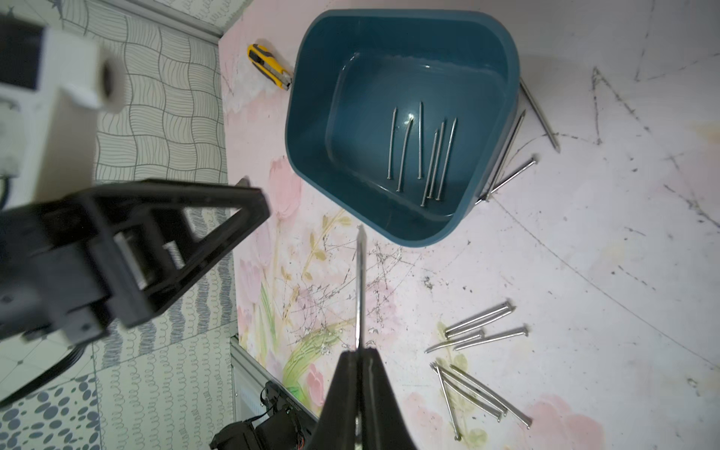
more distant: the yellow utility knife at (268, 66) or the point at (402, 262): the yellow utility knife at (268, 66)
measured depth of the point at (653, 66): 159 mm
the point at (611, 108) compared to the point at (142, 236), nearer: the point at (142, 236)
